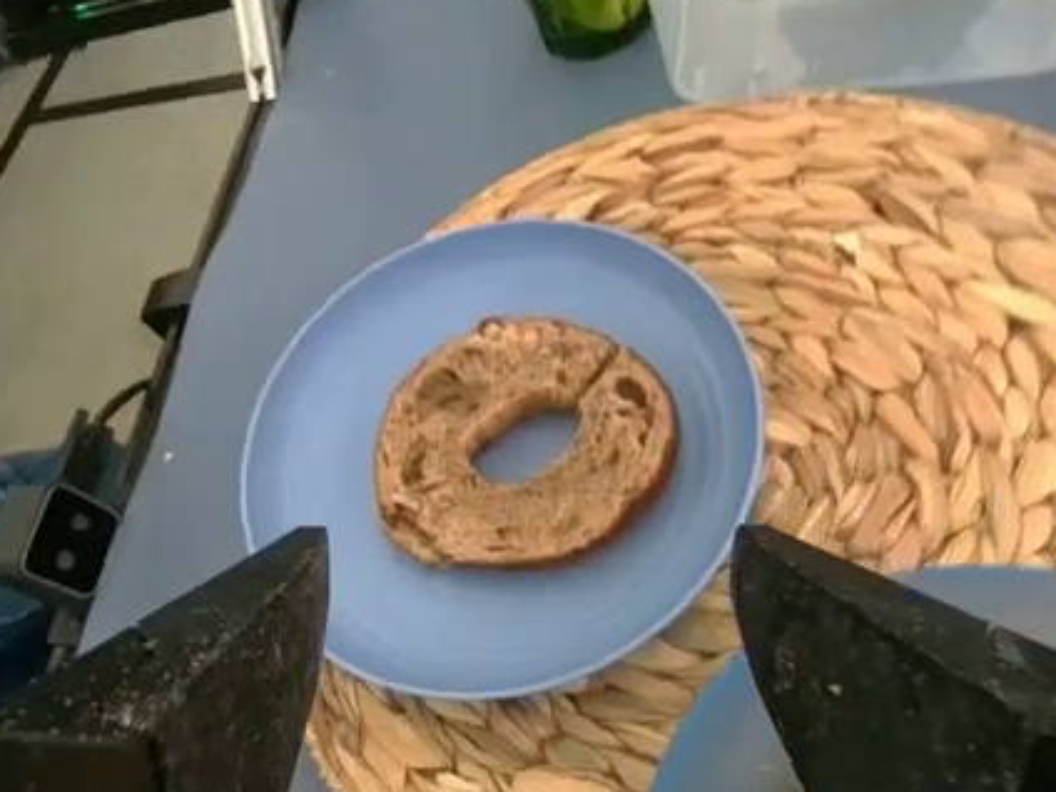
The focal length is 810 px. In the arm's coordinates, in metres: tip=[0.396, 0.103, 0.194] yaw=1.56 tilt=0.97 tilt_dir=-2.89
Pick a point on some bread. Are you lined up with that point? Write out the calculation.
Bread: pixel (526, 367)
Spot straight below the gripper: (683, 765)
Error right in the picture ≈ -0.033 m
Error up in the picture ≈ 0.139 m
Picture right, in the arm's axes = (cos(yaw), sin(yaw)) = (cos(1.56), sin(1.56)) = (0.011, 1.000)
Picture up, in the arm's axes = (-sin(yaw), cos(yaw)) = (-1.000, 0.011)
Move = error right × picture right + error up × picture up = -0.033 × (0.011, 1.000) + 0.139 × (-1.000, 0.011) = (-0.139, -0.031) m
Target = tip + move = (0.396, 0.103) + (-0.139, -0.031) = (0.257, 0.072) m
Distance to move = √((-0.139)² + (-0.031)²) = 0.142 m
Lined up (within 0.02 m)? 0.142 ≥ 0.02, so no
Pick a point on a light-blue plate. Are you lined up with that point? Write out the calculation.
Light-blue plate: pixel (442, 633)
Spot straight below the gripper: (683, 765)
Error right in the picture ≈ -0.073 m
Error up in the picture ≈ 0.044 m
Picture right, in the arm's axes = (cos(yaw), sin(yaw)) = (cos(1.56), sin(1.56)) = (0.011, 1.000)
Picture up, in the arm's axes = (-sin(yaw), cos(yaw)) = (-1.000, 0.011)
Move = error right × picture right + error up × picture up = -0.073 × (0.011, 1.000) + 0.044 × (-1.000, 0.011) = (-0.045, -0.073) m
Target = tip + move = (0.396, 0.103) + (-0.045, -0.073) = (0.351, 0.030) m
Distance to move = √((-0.045)² + (-0.073)²) = 0.086 m
Lined up (within 0.02 m)? 0.086 ≥ 0.02, so no
